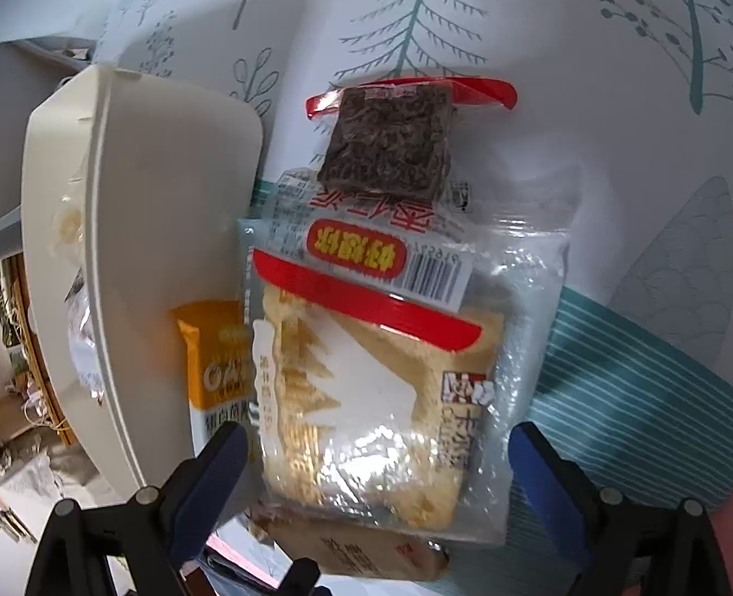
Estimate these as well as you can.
In the real scene, the white bin @ 157,226 and the spot at pixel 321,379 are separated by 8 centimetres, point to point.
The camera is separated from the orange oat packet @ 217,358 by 13 centimetres.
The front-to-back separation from the spot at pixel 551,465 back to the dark square snack @ 393,137 is 3 centimetres.
The depth of the white bin @ 157,226 is 10 centimetres.
The z-distance from the camera to the spot at pixel 465,396 is 10 centimetres.
The z-distance from the camera to the spot at pixel 163,270 is 11 centimetres.
The distance from the camera to the spot at pixel 425,301 is 10 centimetres.
The spot at pixel 641,393 appears at a camera distance of 10 centimetres.
